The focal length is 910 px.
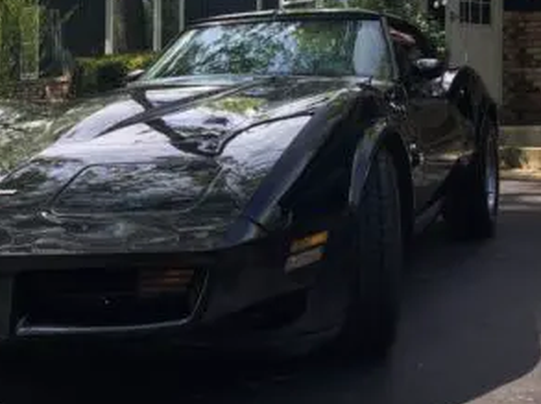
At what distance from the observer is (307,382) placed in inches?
116

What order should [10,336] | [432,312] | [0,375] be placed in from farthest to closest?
[432,312], [0,375], [10,336]

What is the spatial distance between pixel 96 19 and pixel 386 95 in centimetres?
1660

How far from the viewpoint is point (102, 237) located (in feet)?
8.09

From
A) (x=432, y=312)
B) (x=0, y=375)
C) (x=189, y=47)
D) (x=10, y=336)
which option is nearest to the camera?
(x=10, y=336)

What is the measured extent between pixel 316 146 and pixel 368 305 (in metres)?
0.54

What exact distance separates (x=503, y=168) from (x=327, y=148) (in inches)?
285

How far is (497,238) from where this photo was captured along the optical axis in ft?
17.9

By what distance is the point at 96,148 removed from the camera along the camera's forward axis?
9.78ft

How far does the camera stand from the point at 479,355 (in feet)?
10.6

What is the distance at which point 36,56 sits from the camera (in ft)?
64.9

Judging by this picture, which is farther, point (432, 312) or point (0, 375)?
point (432, 312)

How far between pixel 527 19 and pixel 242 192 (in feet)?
32.8

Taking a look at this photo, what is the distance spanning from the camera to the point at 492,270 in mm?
4580

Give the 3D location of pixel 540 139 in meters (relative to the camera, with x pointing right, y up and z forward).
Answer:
(2.97, 0.70, 10.09)

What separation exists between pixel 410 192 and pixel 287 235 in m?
1.15

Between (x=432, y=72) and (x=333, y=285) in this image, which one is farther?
(x=432, y=72)

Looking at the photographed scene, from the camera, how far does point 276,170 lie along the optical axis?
2.66 meters

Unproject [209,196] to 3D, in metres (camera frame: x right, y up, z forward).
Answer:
(-0.17, 0.02, 2.58)

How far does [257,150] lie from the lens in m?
2.78

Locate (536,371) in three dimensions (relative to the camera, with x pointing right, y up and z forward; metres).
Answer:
(0.87, -0.55, 3.06)

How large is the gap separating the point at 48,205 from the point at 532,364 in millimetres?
1690

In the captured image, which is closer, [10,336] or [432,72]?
[10,336]
